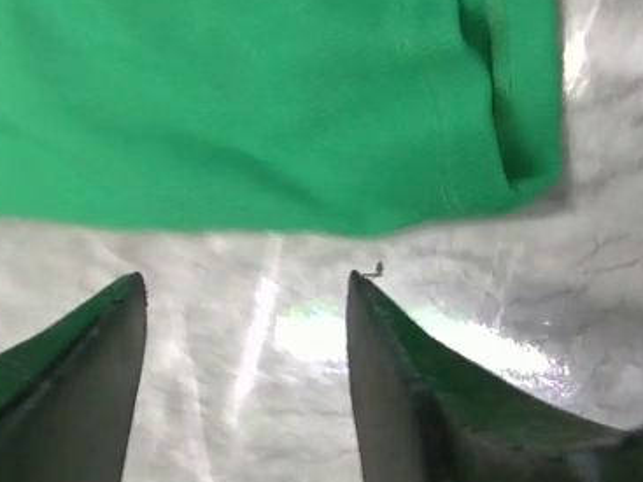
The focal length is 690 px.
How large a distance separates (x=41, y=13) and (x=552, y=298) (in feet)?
0.738

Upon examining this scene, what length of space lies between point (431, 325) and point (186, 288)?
0.315 ft

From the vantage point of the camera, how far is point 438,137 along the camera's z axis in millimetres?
186

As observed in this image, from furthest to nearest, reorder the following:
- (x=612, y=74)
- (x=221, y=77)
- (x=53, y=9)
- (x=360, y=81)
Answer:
(x=53, y=9) > (x=221, y=77) > (x=360, y=81) > (x=612, y=74)

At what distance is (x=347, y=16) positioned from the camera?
0.199m

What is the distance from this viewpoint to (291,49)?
212mm

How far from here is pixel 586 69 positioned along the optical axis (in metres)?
0.172

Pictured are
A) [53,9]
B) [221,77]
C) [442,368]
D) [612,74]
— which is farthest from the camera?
[53,9]

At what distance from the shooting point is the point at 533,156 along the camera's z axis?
0.584ft

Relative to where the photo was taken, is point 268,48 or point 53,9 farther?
point 53,9

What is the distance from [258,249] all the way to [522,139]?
95 millimetres

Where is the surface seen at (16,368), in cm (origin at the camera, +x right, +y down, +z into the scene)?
(-4.2, 1.8, 9.2)

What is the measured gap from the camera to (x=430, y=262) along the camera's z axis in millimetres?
199

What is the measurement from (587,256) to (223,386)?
13.3 centimetres

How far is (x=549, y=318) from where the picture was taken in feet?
0.602

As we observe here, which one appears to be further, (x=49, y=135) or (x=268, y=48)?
(x=49, y=135)

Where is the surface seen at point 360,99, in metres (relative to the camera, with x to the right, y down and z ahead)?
(0.011, -0.041, 0.200)

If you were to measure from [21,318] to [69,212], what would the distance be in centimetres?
7.0

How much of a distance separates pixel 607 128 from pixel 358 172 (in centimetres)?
6.7

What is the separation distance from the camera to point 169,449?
0.875 feet

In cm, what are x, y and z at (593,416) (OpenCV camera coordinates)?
(6.8, 4.4, 18.0)

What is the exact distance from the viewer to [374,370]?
0.113 m
